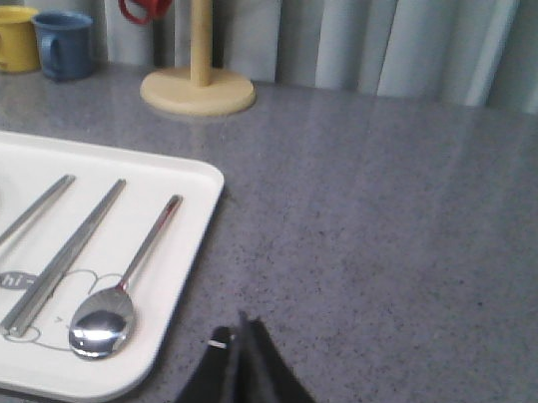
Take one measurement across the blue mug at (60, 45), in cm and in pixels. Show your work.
Actual size ~ 6.6 cm
Edges: (38, 46), (90, 45)
Size in the image = sqrt((90 - 38)**2 + (46 - 45)**2) = 52 px
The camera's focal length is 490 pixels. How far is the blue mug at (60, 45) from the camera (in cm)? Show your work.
Depth = focal length * actual size / size in the image = 490 * 6.6 / 52 = 62.2 cm
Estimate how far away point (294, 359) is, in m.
0.296
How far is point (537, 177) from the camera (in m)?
0.513
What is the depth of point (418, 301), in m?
0.344
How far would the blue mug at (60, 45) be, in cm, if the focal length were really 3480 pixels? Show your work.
Depth = focal length * actual size / size in the image = 3480 * 6.6 / 52 = 441.7 cm
